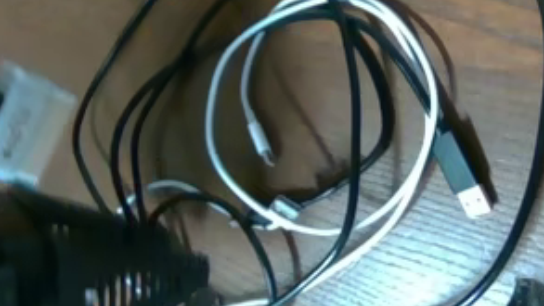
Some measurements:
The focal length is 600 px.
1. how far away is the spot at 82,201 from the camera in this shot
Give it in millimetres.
The spot at 82,201 sits 405 millimetres from the camera.
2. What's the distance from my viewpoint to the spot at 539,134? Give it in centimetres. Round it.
The spot at 539,134 sits 24 centimetres from the camera.
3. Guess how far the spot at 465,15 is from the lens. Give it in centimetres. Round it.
The spot at 465,15 sits 26 centimetres from the camera.
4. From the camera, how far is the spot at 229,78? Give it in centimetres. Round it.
Measured from the camera, the spot at 229,78 is 33 centimetres away.
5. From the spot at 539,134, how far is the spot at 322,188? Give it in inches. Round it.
In the real scene, the spot at 539,134 and the spot at 322,188 are separated by 4 inches, point to point.
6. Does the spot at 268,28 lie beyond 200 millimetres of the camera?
yep
